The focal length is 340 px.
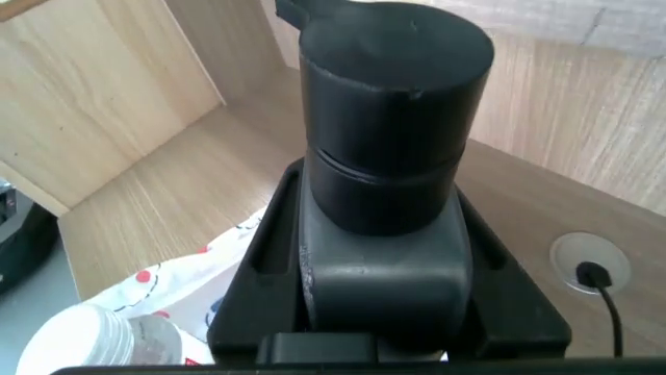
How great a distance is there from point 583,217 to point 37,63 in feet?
2.21

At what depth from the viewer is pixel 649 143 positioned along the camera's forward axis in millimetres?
261

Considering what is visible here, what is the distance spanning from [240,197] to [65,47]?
1.013 feet

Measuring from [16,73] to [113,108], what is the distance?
0.375 feet

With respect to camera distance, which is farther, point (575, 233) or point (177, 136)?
point (177, 136)

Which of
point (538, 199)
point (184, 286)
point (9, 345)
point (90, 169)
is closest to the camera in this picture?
point (184, 286)

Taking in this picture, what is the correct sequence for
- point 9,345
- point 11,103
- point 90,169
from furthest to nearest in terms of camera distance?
1. point 9,345
2. point 90,169
3. point 11,103

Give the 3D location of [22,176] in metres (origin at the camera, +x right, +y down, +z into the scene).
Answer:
(-0.454, -0.012, 0.489)

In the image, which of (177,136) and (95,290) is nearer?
(95,290)

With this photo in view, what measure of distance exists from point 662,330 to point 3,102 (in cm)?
74.3

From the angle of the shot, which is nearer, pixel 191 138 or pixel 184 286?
pixel 184 286

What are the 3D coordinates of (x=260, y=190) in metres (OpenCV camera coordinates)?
(-0.097, 0.007, 0.458)

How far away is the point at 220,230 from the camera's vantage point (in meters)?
0.42

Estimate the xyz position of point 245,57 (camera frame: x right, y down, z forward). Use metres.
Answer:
(-0.153, -0.223, 0.591)

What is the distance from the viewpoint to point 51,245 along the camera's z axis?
1419 mm

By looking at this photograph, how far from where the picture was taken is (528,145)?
1.155 feet

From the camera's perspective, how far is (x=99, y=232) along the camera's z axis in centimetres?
47.5

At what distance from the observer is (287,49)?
60.5cm

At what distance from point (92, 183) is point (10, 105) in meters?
0.15

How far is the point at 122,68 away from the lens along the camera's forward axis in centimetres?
49.8

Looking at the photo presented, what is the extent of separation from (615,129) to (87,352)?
0.38m

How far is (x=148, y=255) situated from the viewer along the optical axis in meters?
0.42

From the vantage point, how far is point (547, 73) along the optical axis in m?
0.29
